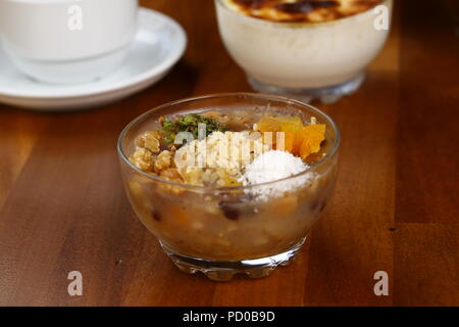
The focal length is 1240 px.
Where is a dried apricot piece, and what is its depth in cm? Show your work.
Pixel: (311, 139)
Opposite edges: (302, 157), (319, 124)
Apparent span = √((319 − 302)² + (157 − 124)²) = 37 px
True span ≈ 1.8 cm
Distance = focal length × true span ÷ apparent span = 1240 × 1.8 ÷ 37 = 60.3 cm
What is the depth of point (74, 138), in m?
0.71
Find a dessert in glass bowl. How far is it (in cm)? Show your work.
Pixel: (231, 179)
Opposite edges: (124, 183), (335, 173)
Apparent span = √((335 − 124)² + (183 − 173)²) = 211 px
True span ≈ 9.6 cm
Distance = focal length × true span ÷ apparent span = 1240 × 9.6 ÷ 211 = 56.4 cm
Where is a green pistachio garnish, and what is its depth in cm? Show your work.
Pixel: (190, 126)
Opposite edges: (162, 129), (225, 126)
Apparent span = √((225 − 162)² + (129 − 126)²) = 63 px
True span ≈ 3.1 cm
Distance = focal length × true span ÷ apparent span = 1240 × 3.1 ÷ 63 = 61.0 cm
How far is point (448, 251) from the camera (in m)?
0.59
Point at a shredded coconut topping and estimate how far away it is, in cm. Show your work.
Pixel: (274, 173)
Opposite edges: (240, 179), (314, 173)
Apparent span = √((314 − 240)² + (179 − 173)²) = 74 px
True span ≈ 3.4 cm
Distance = focal length × true span ÷ apparent span = 1240 × 3.4 ÷ 74 = 57.0 cm
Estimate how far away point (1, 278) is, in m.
0.59
